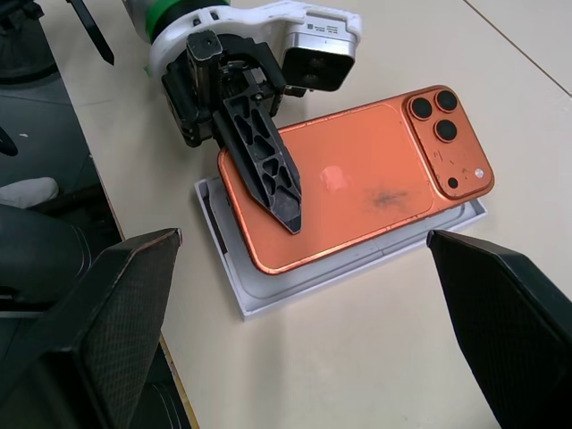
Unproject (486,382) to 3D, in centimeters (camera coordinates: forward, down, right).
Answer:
(7.4, 3.6, 4.3)

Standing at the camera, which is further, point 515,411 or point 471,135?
point 471,135

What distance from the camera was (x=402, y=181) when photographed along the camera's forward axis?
213 mm

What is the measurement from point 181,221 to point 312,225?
9.3cm

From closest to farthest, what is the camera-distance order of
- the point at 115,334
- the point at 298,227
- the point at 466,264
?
the point at 115,334
the point at 466,264
the point at 298,227

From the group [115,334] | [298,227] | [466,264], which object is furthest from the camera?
[298,227]

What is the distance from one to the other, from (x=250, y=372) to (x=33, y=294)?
28.1cm

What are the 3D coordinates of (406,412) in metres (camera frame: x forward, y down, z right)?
(0.195, 0.113, 0.070)

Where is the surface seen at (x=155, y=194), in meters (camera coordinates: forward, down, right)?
(0.244, -0.012, -0.088)

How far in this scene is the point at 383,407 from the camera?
19.5cm

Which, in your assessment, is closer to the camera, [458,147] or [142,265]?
[142,265]

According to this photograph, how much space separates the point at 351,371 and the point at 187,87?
18.1cm

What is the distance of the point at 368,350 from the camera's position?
0.21 m

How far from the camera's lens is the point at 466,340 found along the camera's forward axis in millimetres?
81

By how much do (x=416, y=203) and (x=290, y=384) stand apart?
0.13 metres

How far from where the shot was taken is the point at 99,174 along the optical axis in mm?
246

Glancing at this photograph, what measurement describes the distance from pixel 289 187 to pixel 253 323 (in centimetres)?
8.6

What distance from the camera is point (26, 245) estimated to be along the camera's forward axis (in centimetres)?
34.0

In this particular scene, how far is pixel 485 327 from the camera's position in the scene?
0.242ft

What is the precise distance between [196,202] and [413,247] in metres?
0.15

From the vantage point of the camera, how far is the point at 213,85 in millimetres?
170

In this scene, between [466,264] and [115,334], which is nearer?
[115,334]

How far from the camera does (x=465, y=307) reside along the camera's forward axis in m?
0.08
